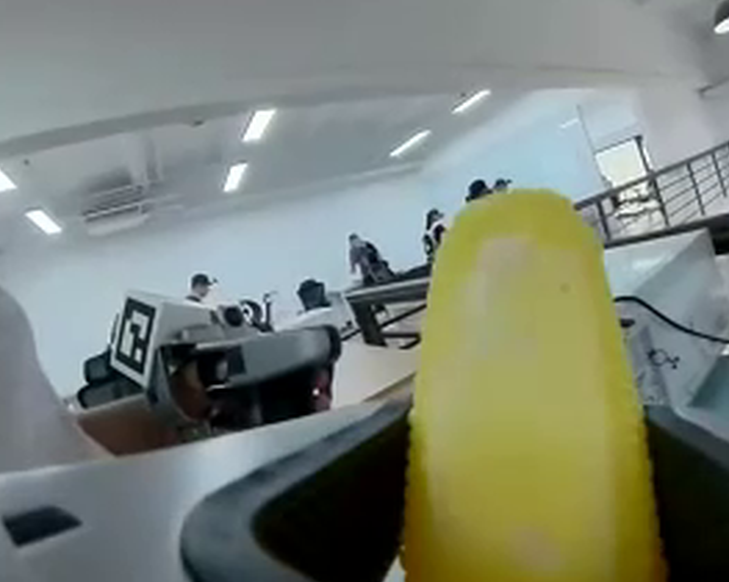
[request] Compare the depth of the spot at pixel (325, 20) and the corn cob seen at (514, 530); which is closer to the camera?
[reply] The corn cob seen at (514, 530).
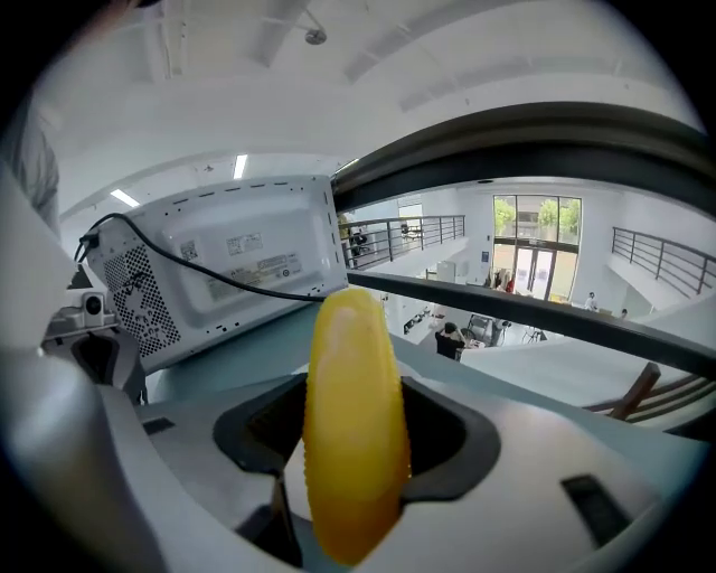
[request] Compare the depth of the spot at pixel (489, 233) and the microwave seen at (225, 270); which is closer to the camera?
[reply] The microwave seen at (225, 270).
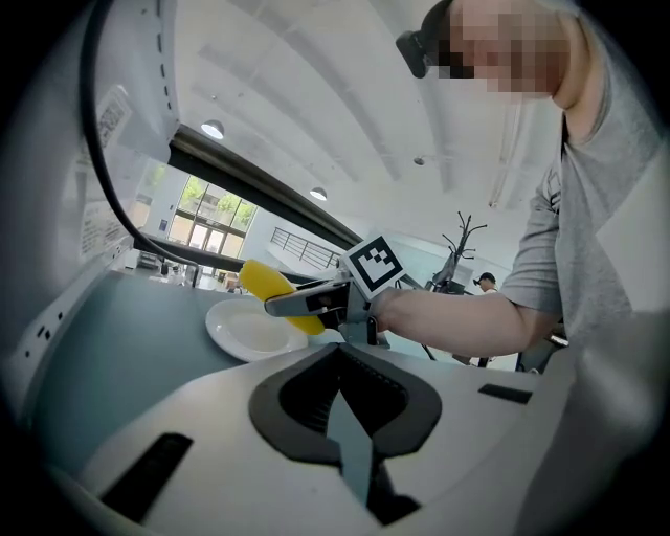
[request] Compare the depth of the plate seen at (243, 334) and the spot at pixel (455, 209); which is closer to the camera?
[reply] The plate seen at (243, 334).
